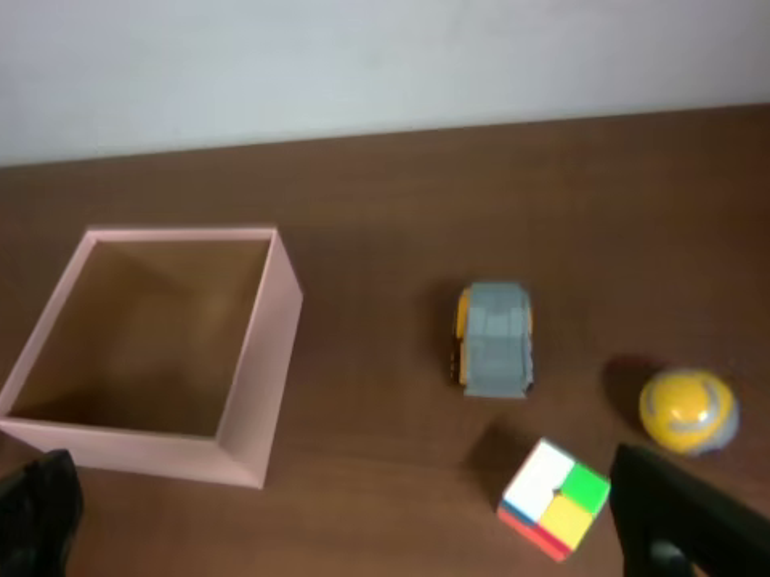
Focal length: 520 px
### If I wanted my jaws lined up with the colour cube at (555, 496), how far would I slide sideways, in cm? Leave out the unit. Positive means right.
14.3

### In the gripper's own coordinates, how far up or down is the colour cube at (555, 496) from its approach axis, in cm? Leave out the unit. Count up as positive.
-18.9

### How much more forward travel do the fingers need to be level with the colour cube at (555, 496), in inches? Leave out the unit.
6.9

